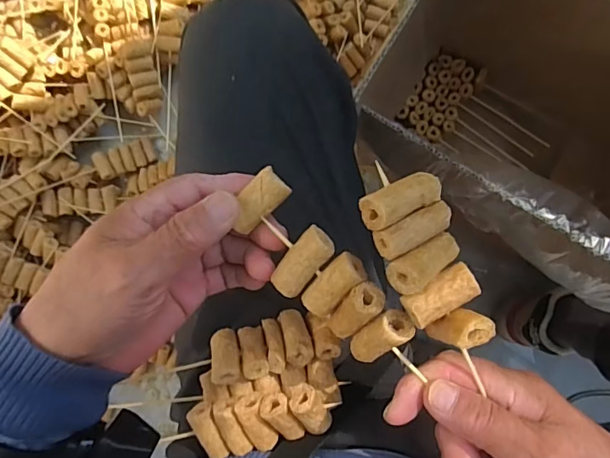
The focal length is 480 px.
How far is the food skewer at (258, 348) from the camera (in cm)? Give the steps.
Opposite edges: (177, 350), (340, 353)
Physical span: about 11.3 cm
Span in pixels = sqrt((340 - 177)^2 + (353 - 350)^2) = 163 px
Distance = focal length * physical span / span in pixels = 480 * 11.3 / 163 = 33.3 cm
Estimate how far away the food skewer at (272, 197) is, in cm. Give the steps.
Opposite edges: (266, 168), (423, 384)
Physical span: about 14.4 cm
Span in pixels = sqrt((423 - 266)^2 + (384 - 168)^2) = 267 px
Distance = focal length * physical span / span in pixels = 480 * 14.4 / 267 = 25.9 cm
